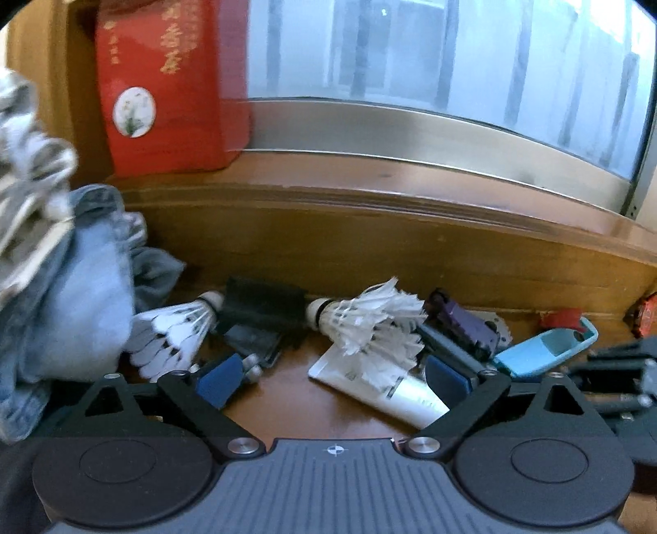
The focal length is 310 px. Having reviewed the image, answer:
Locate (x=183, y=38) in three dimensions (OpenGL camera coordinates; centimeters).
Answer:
(-11.7, 18.4, -15.6)

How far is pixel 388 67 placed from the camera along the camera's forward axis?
0.339 meters

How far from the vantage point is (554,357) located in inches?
8.26

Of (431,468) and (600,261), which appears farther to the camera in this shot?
(600,261)

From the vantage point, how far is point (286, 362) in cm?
21.1

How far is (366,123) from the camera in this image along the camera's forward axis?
0.299 metres

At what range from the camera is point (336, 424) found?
178mm

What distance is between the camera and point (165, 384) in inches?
3.24

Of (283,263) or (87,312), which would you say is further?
(283,263)

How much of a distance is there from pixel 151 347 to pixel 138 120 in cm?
18.7

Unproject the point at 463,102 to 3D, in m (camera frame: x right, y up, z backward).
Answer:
(0.180, 0.257, -0.360)

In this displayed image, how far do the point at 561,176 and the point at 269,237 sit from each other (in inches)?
14.78

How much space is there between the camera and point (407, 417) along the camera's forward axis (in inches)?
6.82

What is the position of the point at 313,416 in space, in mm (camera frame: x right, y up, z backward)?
(-15, -85, -181)

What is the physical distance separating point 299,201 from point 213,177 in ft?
0.256

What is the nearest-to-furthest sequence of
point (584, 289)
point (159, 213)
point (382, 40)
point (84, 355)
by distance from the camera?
point (84, 355)
point (159, 213)
point (584, 289)
point (382, 40)

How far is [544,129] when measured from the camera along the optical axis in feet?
1.198

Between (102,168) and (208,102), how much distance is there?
0.408ft

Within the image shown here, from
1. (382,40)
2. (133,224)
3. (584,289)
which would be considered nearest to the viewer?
(133,224)

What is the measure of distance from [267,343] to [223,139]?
6.65 inches

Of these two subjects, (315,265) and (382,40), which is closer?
(315,265)

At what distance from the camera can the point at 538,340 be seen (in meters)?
0.224

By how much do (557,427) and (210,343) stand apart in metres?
0.214
